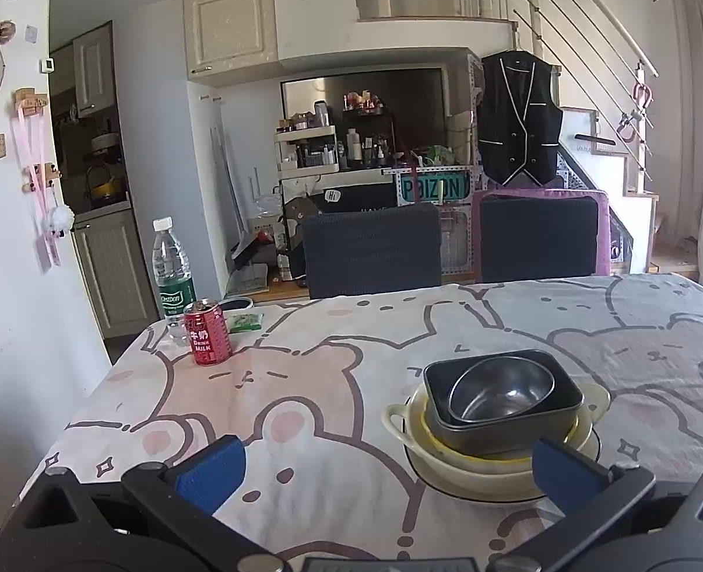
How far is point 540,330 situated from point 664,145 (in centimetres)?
296.9

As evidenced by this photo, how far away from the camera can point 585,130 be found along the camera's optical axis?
2096 mm

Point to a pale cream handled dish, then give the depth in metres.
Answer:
(492,473), 0.320 metres

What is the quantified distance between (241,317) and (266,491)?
1.550 feet

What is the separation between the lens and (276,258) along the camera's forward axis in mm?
2668

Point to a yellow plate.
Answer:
(437, 440)

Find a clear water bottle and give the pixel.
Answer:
[173, 274]

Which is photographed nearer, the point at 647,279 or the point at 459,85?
the point at 647,279

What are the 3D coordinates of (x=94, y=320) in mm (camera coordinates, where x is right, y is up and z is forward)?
(-862, -89, 1274)

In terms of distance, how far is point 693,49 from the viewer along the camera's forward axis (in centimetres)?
214.2

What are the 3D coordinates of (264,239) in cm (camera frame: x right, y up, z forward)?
(-55.0, 30.3, 272.9)

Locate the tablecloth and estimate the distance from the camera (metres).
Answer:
[297,379], 0.610 metres

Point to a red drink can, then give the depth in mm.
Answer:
(207, 332), 660 mm

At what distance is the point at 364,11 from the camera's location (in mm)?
1959

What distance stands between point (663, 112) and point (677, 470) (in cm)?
324.7

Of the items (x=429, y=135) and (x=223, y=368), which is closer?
(x=223, y=368)

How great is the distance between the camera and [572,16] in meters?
1.89

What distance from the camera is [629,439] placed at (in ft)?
1.30

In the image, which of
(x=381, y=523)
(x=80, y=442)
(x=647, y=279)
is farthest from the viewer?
(x=647, y=279)

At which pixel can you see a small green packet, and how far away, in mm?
(246, 322), 812 mm

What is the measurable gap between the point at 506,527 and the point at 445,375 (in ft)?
0.52

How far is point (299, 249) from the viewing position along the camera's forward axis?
2.47 meters

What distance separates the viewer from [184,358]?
2.331 feet
